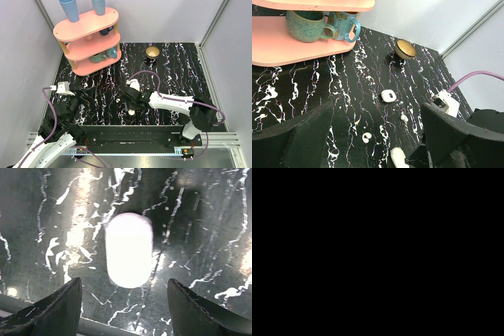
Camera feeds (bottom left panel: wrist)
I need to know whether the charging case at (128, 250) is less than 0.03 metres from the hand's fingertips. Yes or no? No.
